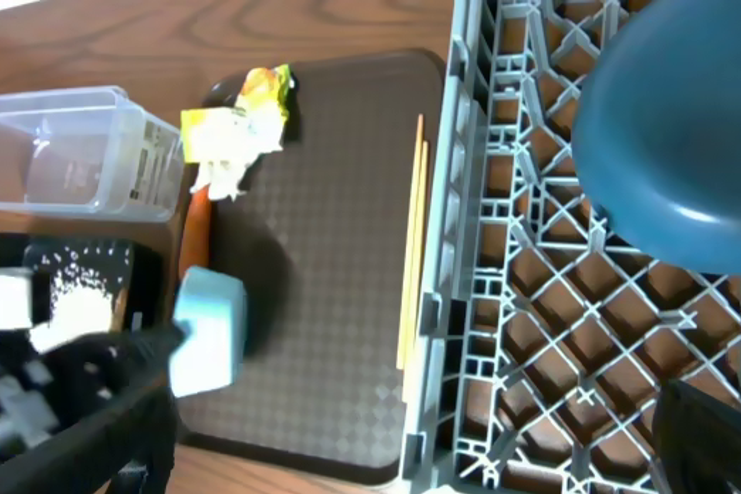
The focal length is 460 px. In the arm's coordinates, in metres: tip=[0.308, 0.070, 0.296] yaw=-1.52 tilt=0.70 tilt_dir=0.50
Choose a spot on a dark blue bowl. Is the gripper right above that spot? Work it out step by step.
Dark blue bowl: pixel (726, 132)
Spot straight below the gripper: (548, 363)
Error right in the picture ≈ 0.113 m
Error up in the picture ≈ 0.135 m
Picture right, in the arm's axes = (cos(yaw), sin(yaw)) = (cos(-1.52), sin(-1.52)) = (0.051, -0.999)
Picture up, in the arm's axes = (-sin(yaw), cos(yaw)) = (0.999, 0.051)
Move = error right * picture right + error up * picture up = 0.113 * (0.051, -0.999) + 0.135 * (0.999, 0.051) = (0.141, -0.106) m
Goal = tip + move = (0.308, 0.070) + (0.141, -0.106) = (0.449, -0.036) m
Length of the move = sqrt(0.141^2 + (-0.106)^2) = 0.176 m
Lined up (within 0.02 m)? 0.176 >= 0.02, so no
